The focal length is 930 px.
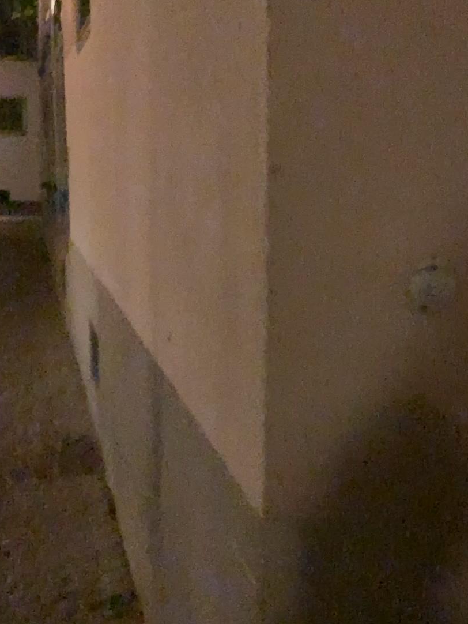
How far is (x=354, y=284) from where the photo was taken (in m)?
1.34

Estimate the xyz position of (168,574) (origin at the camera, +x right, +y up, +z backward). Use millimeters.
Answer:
(-164, -657, -2355)

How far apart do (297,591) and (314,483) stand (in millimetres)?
174

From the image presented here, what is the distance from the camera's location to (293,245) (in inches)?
53.4

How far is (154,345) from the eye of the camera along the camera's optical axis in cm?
261

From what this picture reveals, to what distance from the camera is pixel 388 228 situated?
4.32 feet

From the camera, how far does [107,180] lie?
12.0ft

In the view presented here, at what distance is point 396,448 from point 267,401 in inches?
8.1

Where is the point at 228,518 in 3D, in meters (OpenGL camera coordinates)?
(-0.01, -0.36, -1.64)

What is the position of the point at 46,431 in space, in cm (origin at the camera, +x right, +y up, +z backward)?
(-98, -63, -496)

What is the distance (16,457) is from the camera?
4.58 meters

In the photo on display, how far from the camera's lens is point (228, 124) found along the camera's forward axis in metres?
1.54

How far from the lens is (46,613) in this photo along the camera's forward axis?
3.05m

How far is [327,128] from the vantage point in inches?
51.9

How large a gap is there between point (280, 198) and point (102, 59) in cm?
256
